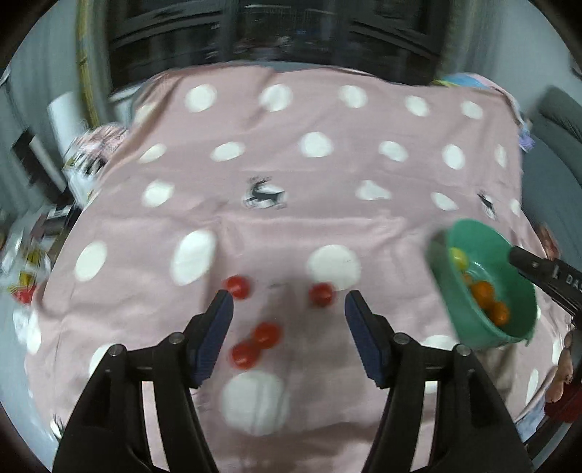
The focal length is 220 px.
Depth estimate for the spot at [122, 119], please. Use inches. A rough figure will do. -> 30 inches.
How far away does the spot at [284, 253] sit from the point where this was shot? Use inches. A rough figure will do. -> 12 inches.
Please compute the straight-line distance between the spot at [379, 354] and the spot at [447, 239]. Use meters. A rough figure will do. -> 0.24 meters.
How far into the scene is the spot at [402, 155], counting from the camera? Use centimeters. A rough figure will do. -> 48 centimeters.
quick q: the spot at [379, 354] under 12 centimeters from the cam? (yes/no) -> Yes.
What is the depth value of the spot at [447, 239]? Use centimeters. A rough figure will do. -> 23 centimeters.
